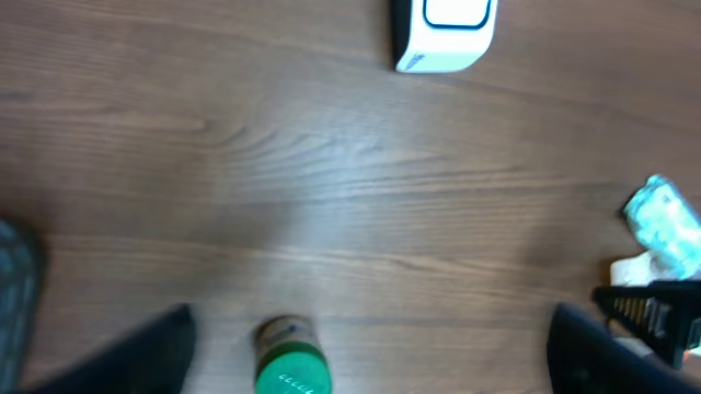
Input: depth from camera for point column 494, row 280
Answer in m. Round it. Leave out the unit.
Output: 0.44
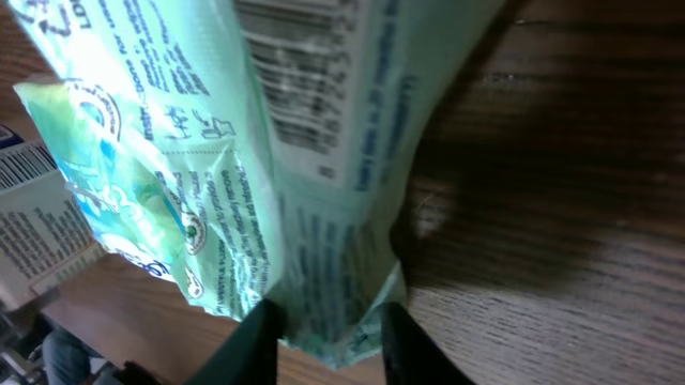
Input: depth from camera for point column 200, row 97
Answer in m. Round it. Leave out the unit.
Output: 0.08
